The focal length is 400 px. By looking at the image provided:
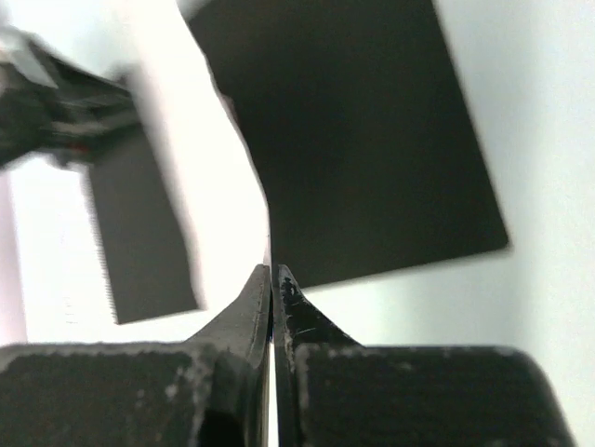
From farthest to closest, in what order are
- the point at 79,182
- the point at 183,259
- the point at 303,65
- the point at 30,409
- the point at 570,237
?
1. the point at 79,182
2. the point at 183,259
3. the point at 303,65
4. the point at 570,237
5. the point at 30,409

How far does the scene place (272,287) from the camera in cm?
11.5

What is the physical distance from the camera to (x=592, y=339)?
0.814ft

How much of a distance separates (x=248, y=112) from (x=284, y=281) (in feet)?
0.98

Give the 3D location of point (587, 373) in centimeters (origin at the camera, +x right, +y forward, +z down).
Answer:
(17.5, 25.1, 9.1)

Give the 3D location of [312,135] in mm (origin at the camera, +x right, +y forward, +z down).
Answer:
(13, 347, -76)

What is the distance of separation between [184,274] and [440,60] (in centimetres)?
33.8

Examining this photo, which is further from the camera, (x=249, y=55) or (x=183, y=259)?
(x=183, y=259)

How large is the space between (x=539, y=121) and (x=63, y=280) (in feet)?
2.24

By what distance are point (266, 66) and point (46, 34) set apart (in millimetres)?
476

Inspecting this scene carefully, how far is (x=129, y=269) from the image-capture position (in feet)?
1.72

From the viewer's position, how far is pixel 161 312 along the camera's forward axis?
49.0cm

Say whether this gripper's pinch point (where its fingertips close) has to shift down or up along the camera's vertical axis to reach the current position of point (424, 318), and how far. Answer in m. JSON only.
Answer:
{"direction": "down", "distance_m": 0.054}

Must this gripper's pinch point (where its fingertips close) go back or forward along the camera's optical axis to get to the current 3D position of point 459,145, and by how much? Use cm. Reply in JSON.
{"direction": "forward", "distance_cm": 13.3}

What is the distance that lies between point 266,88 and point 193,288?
23.3 centimetres

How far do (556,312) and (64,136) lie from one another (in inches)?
15.20

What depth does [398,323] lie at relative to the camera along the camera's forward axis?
0.32 m

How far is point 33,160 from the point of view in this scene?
67.6 centimetres

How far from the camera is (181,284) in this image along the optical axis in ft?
1.52

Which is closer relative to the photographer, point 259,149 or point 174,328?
point 259,149

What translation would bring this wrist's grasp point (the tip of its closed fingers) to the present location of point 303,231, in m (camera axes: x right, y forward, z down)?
(0.014, 0.211, -0.011)

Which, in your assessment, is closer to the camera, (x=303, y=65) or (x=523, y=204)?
(x=523, y=204)

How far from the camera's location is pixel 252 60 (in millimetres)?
380

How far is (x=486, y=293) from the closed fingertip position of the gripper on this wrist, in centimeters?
19.2

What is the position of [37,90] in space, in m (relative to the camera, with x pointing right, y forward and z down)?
(-0.212, 0.312, -0.108)

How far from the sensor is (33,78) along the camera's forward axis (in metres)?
0.31

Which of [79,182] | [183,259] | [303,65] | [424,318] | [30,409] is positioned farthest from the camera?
[79,182]
